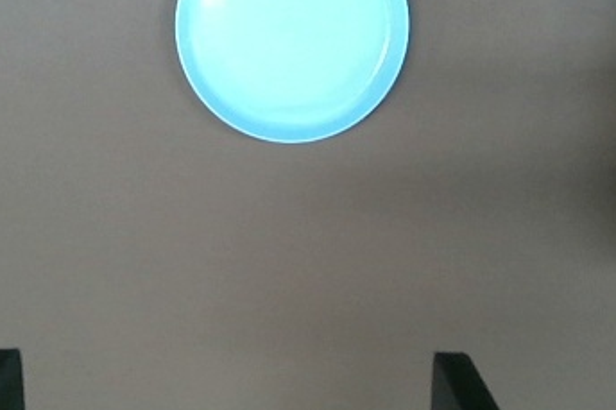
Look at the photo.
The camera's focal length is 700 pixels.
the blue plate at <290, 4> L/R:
Right
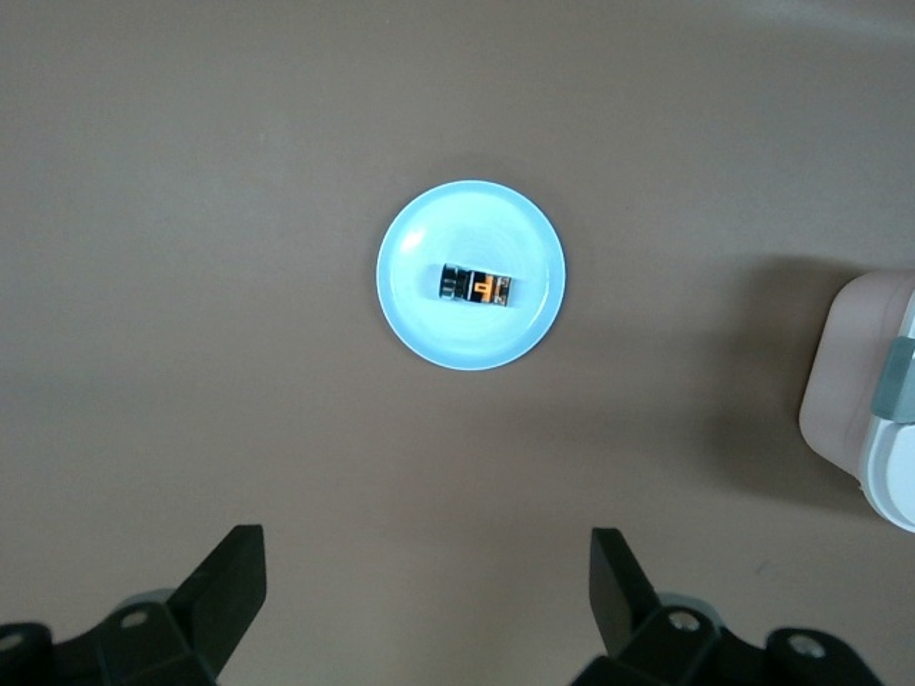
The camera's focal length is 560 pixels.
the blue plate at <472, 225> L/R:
Right
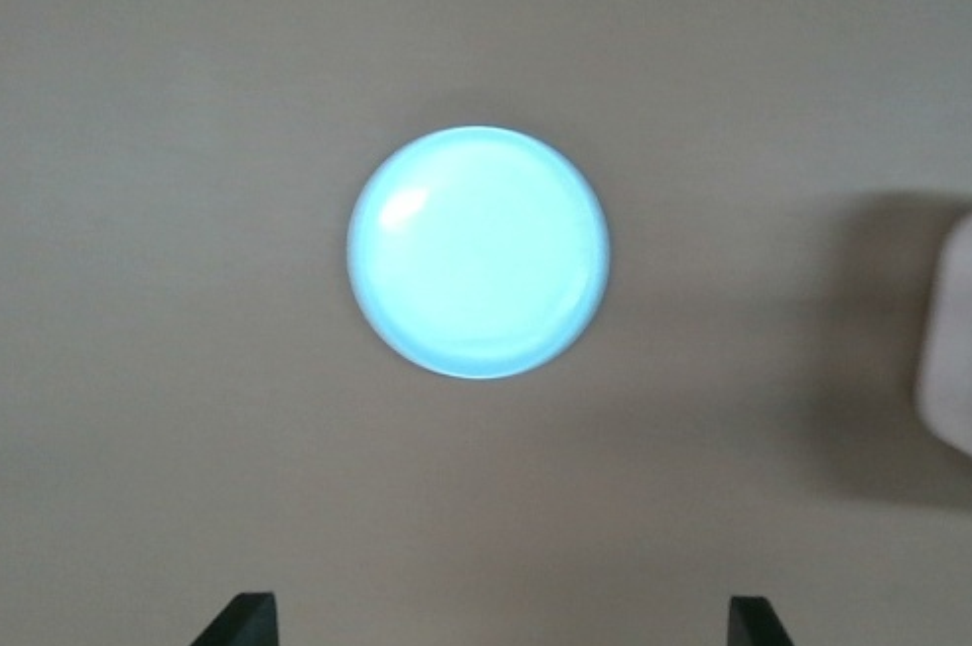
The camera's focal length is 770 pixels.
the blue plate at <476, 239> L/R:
Left
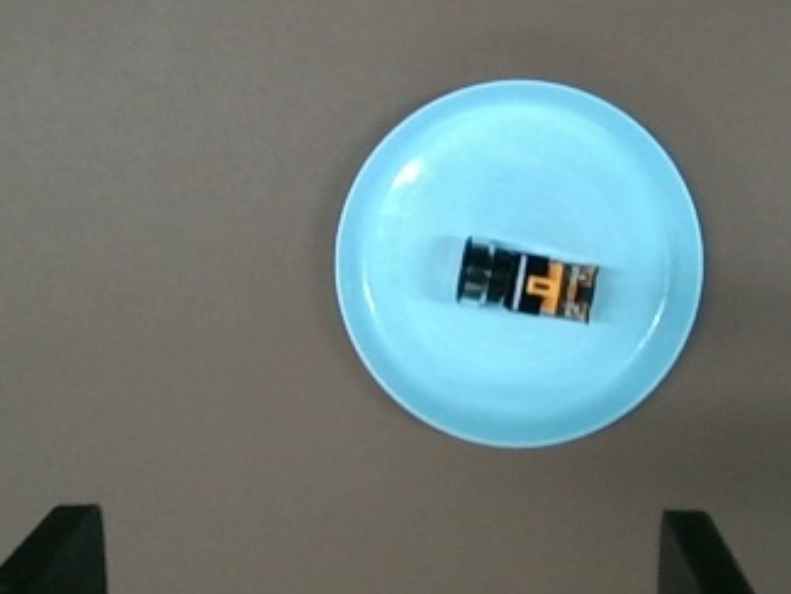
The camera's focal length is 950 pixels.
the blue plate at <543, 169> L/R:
Right
